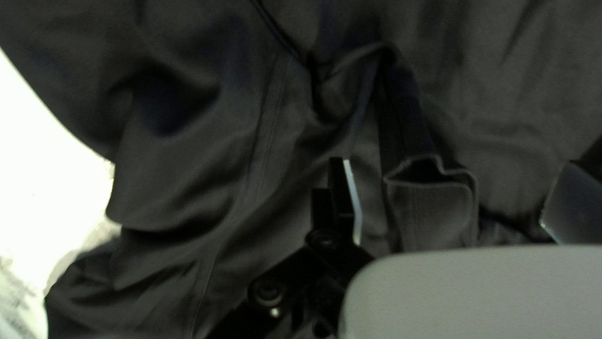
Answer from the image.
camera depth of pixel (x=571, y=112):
20.1 cm
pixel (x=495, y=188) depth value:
23.1 cm
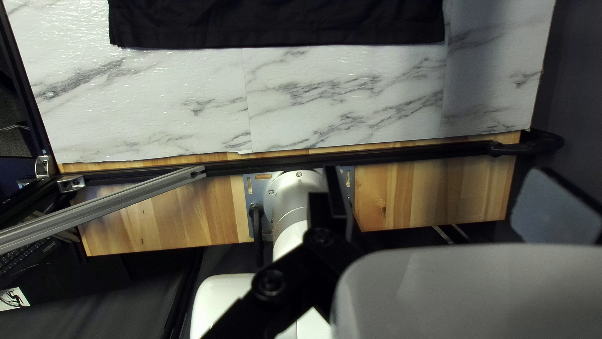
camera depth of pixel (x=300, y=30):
47.4 cm
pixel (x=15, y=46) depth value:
46.0 cm
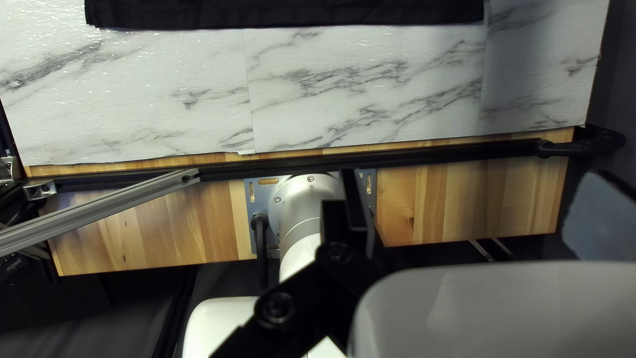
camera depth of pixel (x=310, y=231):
41.0 cm
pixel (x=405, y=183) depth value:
57.5 cm
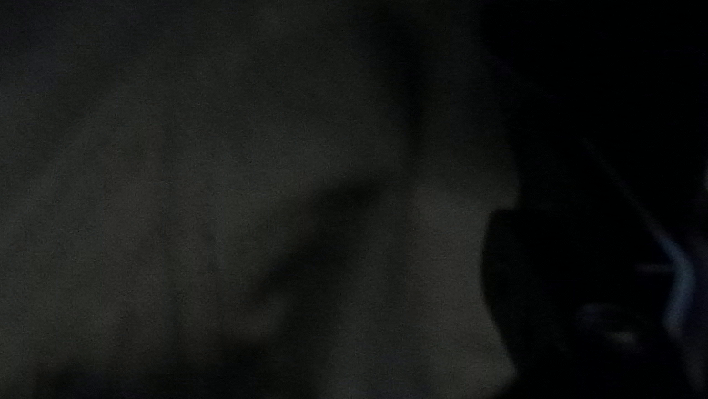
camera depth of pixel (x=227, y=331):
21.0 cm
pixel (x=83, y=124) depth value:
18.0 cm
